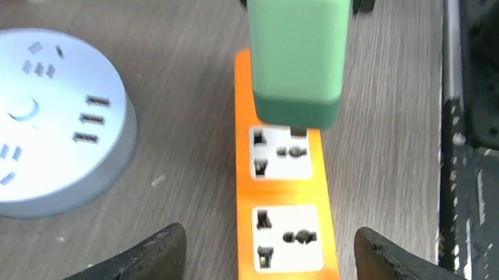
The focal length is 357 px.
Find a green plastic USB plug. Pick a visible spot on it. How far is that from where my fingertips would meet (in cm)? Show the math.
Where the fingertips would meet: pixel (269, 233), depth ≈ 14.9 cm
Green plastic USB plug: pixel (298, 56), depth ≈ 9.3 cm
Ahead = object depth − fingertip depth = 9.3 − 14.9 = -5.6 cm
Right of the fingertips ≈ 0.9 cm
Down from the fingertips ≈ -5.3 cm
Straight-line distance = √(ahead² + right² + down²) = √((-5.6)² + 0.9² + (-5.3)²) = 7.8 cm
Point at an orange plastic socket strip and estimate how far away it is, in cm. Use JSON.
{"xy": [286, 229], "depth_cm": 17.8}
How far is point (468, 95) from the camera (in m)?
0.26
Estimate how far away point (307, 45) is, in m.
0.09
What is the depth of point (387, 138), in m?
0.25
